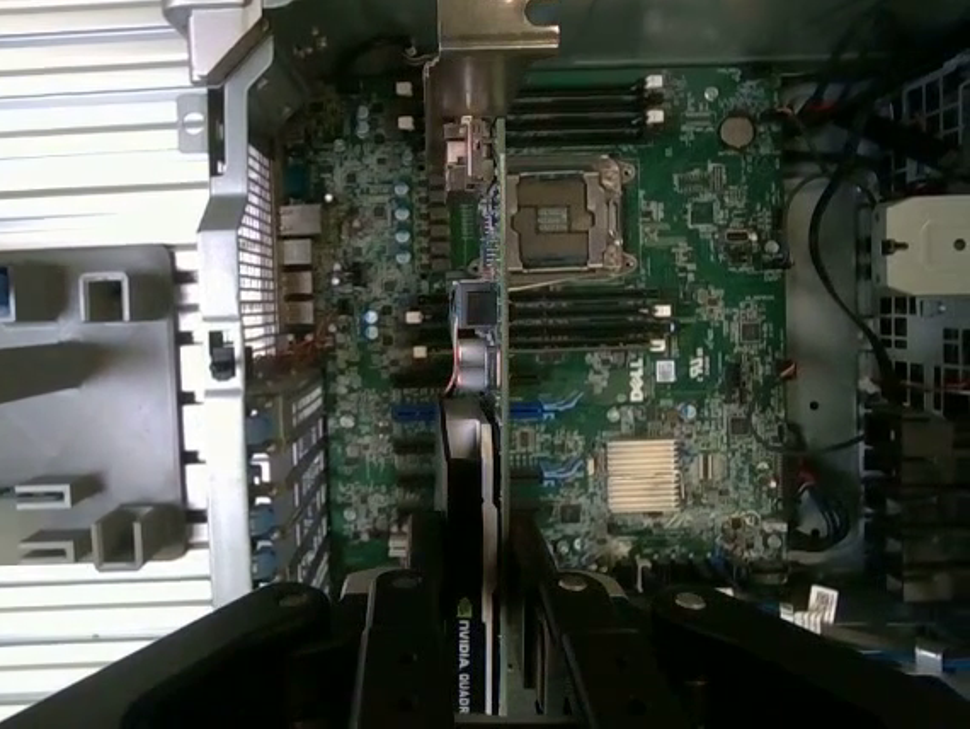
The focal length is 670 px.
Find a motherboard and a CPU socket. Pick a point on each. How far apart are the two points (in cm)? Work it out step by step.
Motherboard: at (623, 235), depth: about 40.9 cm
CPU socket: at (564, 208), depth: about 40.7 cm
Difference across the image: about 4.0 cm
Depth difference = 40.9 - 40.7 = 0.2 cm
Straight-line distance = sqrt(difference across the image^2 + depth difference^2) = sqrt(4.0^2 + 0.2^2) = 4.0 cm
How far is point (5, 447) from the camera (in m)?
0.436
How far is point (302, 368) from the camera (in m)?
0.387
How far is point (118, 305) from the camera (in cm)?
41.6
